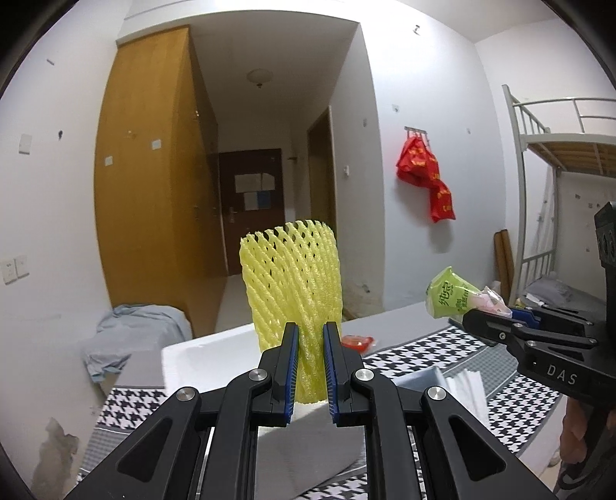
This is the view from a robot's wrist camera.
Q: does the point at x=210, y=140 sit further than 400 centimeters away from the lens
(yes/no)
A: No.
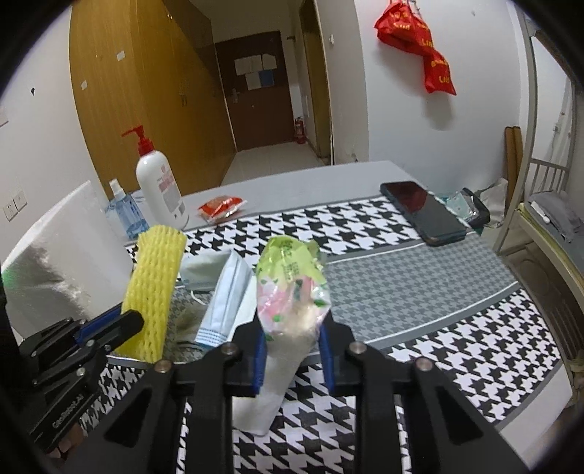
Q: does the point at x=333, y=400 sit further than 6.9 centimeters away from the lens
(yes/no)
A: Yes.
